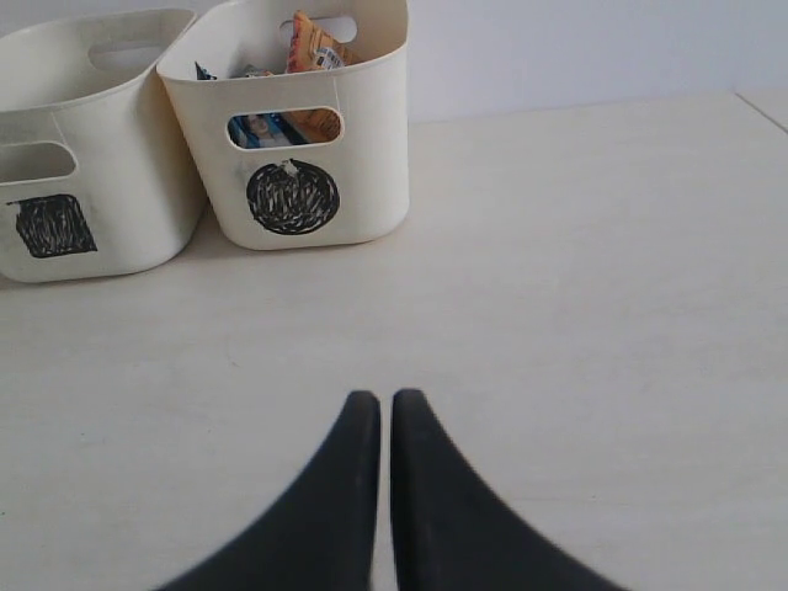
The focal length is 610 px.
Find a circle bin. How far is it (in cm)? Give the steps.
Pixel: (360, 169)
Edges: (182, 125), (407, 123)
Size in the image = sqrt((407 - 182)^2 + (125 - 123)^2) = 225 px
True size ≈ 15.9 cm
Depth = focal length * true size / size in the image = 610 * 15.9 / 225 = 43.1 cm
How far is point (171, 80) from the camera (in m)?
0.402
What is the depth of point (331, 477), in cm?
8.3
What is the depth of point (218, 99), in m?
0.397
